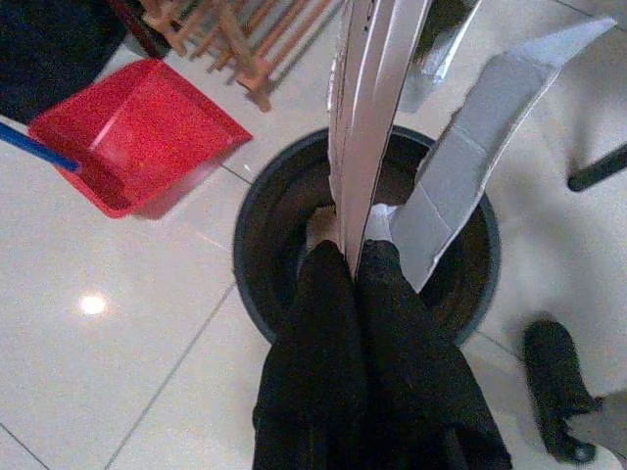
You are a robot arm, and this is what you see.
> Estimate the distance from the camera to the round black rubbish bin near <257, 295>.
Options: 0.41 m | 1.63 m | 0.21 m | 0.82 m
0.41 m
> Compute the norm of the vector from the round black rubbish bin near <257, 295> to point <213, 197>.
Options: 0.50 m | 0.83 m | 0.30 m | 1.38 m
0.30 m
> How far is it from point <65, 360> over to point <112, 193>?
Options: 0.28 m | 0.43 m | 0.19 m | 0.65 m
0.28 m
